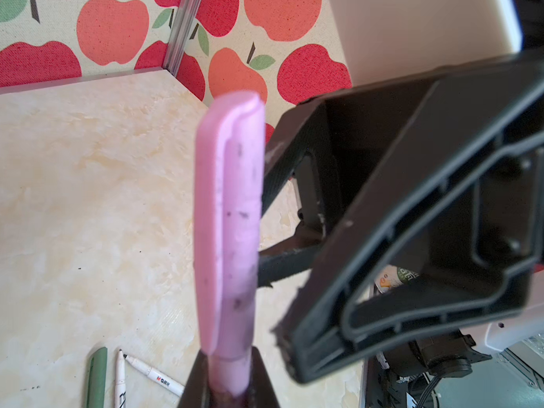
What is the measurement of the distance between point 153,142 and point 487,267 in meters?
0.509

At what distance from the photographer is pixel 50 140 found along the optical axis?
1.160 feet

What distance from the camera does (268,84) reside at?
0.678m

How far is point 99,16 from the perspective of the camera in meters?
0.469

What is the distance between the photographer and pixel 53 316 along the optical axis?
0.241 m

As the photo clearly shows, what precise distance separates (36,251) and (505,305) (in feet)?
1.252

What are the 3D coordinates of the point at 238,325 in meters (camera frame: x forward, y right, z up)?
(0.062, -0.008, -0.027)

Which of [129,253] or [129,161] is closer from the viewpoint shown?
[129,253]

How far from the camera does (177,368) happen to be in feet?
0.945

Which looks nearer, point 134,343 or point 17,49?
point 134,343

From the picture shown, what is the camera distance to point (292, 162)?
10.3 centimetres

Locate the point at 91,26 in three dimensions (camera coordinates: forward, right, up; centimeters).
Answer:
(46.5, -35.1, 32.5)

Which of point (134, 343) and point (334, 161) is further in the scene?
point (134, 343)

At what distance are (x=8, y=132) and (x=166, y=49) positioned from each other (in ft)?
1.594

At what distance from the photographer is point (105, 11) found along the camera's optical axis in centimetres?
47.6

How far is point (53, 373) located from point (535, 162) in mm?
346

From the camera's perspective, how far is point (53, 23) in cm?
40.0
